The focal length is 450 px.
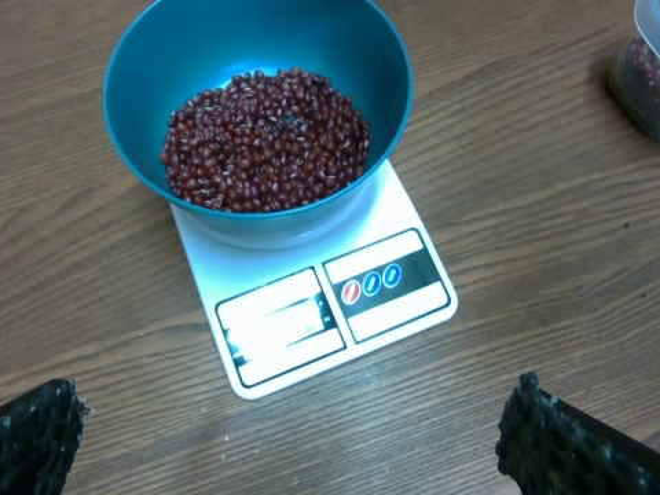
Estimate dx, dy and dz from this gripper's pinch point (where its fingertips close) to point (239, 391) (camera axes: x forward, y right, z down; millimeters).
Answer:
(171, -47, 53)

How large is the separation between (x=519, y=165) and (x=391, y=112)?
0.135 metres

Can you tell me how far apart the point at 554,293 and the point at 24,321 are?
1.185 feet

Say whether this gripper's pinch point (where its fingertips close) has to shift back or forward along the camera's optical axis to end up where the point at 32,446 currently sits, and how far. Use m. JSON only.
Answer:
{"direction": "back", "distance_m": 0.019}

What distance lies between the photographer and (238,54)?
1.002 feet

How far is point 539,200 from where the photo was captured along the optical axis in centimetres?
33.7

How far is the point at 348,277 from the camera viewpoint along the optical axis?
28.9 centimetres

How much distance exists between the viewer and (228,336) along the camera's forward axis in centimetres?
27.3

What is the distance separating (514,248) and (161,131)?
0.831ft

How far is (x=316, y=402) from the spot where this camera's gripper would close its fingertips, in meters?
0.195

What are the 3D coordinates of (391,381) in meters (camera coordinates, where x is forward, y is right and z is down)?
(0.286, 0.038, 0.085)

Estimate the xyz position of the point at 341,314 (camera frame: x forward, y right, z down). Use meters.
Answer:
(0.283, 0.007, 0.042)

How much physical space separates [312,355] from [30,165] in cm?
26.4

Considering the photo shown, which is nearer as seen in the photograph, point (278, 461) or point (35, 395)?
point (35, 395)

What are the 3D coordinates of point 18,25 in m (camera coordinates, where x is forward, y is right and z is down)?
(0.382, -0.281, -0.201)

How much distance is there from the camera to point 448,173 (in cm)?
34.2

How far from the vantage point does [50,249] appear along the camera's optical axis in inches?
12.11

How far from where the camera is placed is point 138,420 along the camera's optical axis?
271 millimetres

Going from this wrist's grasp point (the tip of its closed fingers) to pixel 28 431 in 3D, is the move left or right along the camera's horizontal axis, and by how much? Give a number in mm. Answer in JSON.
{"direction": "left", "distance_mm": 45}

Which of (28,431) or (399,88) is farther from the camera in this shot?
(399,88)

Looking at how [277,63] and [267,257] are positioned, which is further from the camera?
[277,63]

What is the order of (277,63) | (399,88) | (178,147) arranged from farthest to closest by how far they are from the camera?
(277,63), (178,147), (399,88)

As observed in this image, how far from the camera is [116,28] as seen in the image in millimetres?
384

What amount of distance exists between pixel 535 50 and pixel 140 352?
0.393 m

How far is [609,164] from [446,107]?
0.129 metres

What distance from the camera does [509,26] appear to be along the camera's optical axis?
39.7 centimetres

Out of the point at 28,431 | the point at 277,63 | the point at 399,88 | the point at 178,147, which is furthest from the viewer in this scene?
the point at 277,63
